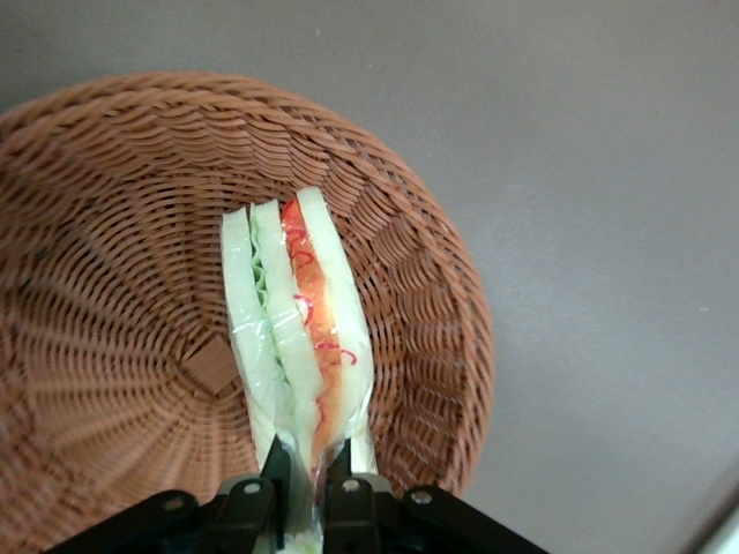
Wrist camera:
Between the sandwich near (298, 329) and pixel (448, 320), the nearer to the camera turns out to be the sandwich near (298, 329).
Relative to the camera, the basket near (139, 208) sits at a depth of 23.4 centimetres.
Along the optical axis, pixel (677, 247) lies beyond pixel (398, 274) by 4.1 centimetres.
